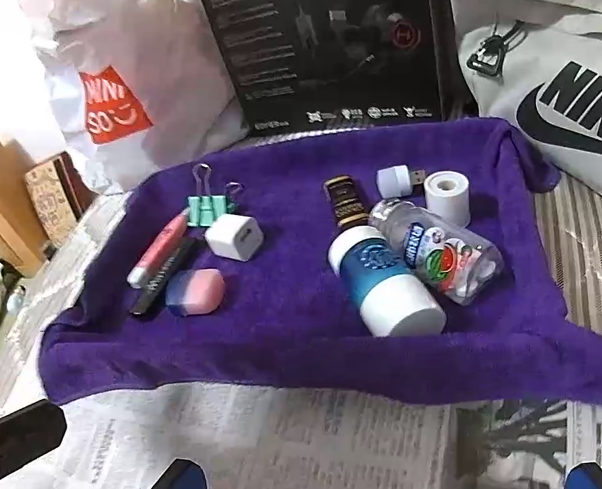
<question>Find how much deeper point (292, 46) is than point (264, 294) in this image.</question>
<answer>9.9cm</answer>
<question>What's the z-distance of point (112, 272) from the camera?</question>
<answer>33.8cm</answer>
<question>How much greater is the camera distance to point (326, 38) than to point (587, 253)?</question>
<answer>13.1cm</answer>
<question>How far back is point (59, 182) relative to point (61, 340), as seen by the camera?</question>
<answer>47.1cm</answer>
